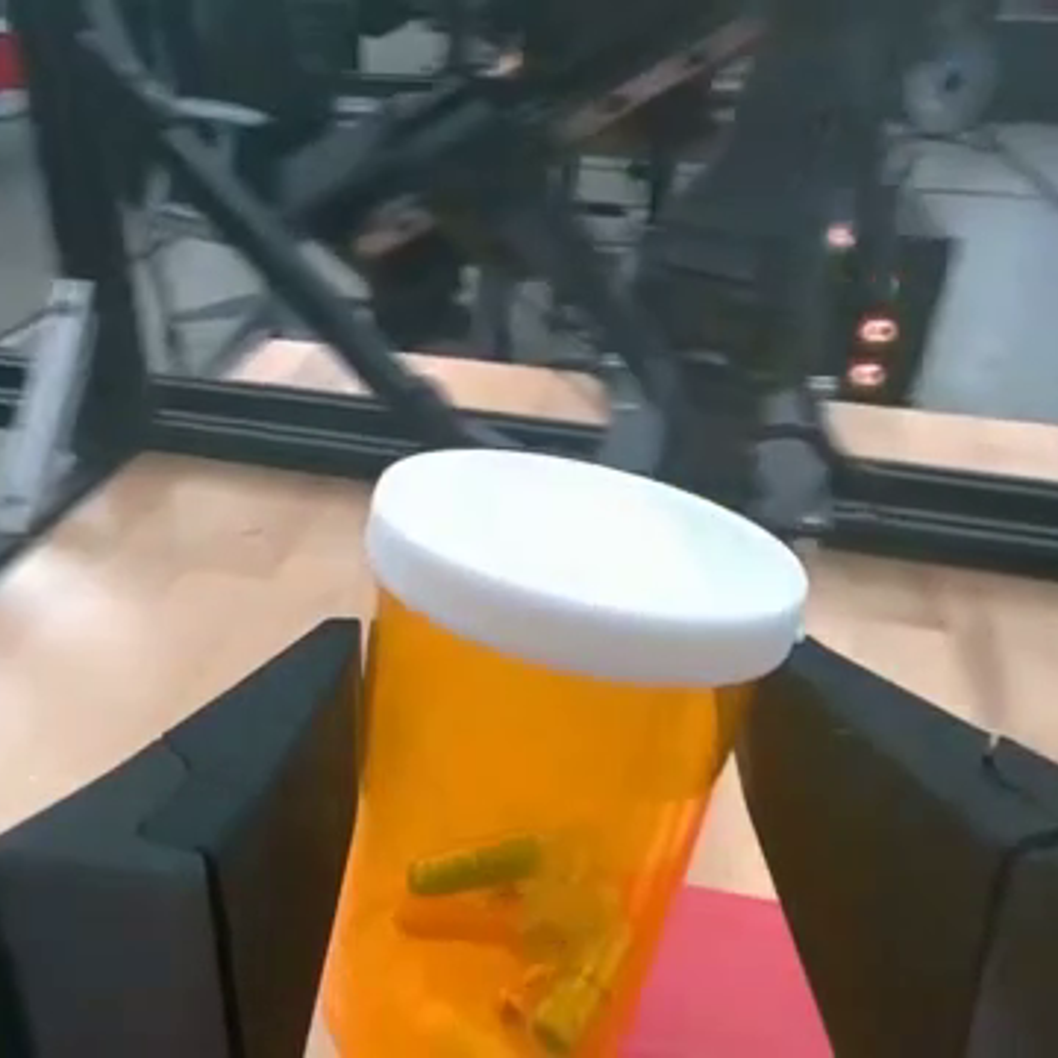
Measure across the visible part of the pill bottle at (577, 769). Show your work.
Real span ≈ 3.6 cm
Edge pixels: (362, 747), (713, 784)
Span in pixels = √((713 − 362)² + (784 − 747)²) = 353 px
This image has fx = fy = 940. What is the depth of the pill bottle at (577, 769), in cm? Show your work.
Distance from the camera = focal length × real span / span in pixels = 940 × 3.6 / 353 = 9.6 cm
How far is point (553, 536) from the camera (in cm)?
9.6
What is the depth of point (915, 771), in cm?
6.6
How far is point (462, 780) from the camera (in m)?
0.09
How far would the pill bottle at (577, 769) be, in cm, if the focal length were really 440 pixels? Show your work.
Distance from the camera = focal length × real span / span in pixels = 440 × 3.6 / 353 = 4.5 cm
